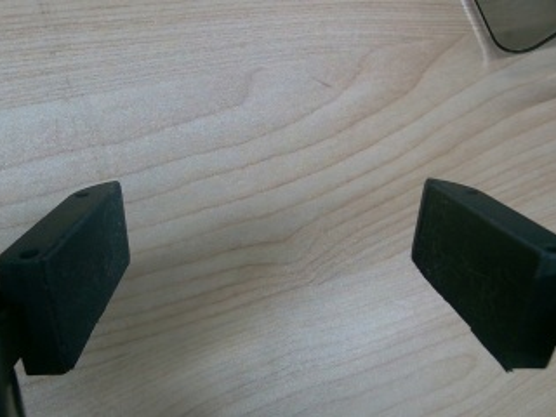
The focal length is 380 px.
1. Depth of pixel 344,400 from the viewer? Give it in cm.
Looks like 13.2 cm.
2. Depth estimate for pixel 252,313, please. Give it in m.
Pixel 252,313 sits about 0.127 m away.
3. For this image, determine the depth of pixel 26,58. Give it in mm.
Roughly 119 mm.
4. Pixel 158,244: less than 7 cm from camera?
no
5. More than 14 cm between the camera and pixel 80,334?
no
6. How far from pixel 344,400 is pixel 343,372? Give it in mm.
Roughly 9 mm in a straight line.
